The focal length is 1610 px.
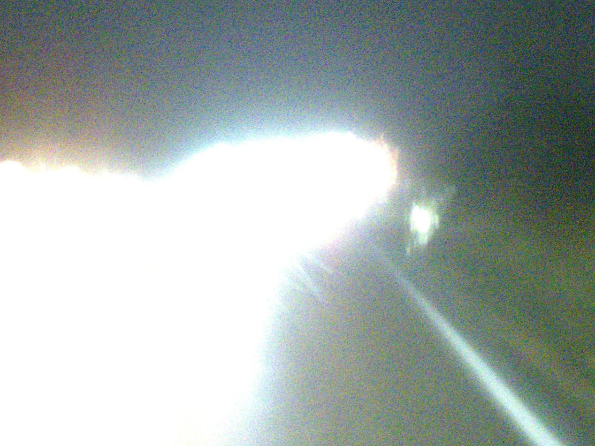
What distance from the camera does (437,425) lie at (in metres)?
9.98

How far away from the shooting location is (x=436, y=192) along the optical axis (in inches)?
1388

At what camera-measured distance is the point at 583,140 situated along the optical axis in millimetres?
37329

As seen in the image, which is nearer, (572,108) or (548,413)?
(548,413)

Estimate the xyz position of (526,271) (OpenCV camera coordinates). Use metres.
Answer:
(4.19, 0.89, 29.40)

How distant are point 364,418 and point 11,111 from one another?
40752mm

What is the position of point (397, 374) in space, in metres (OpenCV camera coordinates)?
(0.77, 1.16, 12.39)

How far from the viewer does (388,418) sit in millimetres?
10272

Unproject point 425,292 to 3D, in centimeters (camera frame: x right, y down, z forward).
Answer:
(172, 93, 2146)

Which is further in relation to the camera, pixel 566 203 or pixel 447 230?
pixel 447 230

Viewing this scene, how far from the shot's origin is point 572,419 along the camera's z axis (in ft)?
34.4

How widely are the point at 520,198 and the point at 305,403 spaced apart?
30.0 meters

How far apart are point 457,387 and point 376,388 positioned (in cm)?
87

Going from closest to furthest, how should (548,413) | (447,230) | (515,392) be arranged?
(548,413), (515,392), (447,230)

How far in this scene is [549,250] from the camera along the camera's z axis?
115 ft

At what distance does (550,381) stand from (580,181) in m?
20.6

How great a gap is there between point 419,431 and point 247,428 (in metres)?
1.02

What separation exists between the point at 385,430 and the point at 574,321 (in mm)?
9955

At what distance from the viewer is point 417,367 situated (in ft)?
43.2

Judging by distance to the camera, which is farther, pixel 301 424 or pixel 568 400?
pixel 568 400

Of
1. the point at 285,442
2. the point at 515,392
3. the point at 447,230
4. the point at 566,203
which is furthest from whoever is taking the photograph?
the point at 447,230

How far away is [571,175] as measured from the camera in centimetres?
3235

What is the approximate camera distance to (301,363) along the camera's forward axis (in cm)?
1325
